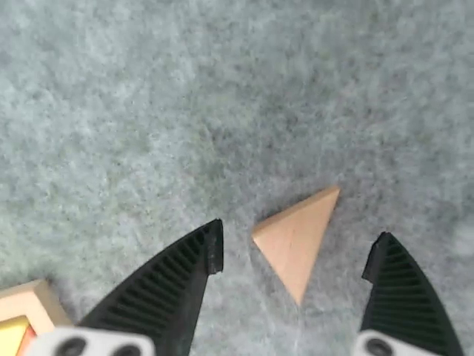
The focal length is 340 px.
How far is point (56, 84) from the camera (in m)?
0.12
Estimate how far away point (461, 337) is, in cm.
13.5
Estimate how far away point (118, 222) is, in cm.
13.3
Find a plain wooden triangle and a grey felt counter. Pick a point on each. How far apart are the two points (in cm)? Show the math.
Plain wooden triangle: at (296, 240), depth ~ 12.4 cm
Grey felt counter: at (149, 89), depth ~ 11.7 cm
Offset across the image ~ 7.5 cm
Depth offset = 12.4 - 11.7 = 0.7 cm
Straight-line distance = sqrt(offset across the image**2 + depth offset**2) = sqrt(7.5**2 + 0.7**2) = 7.5 cm
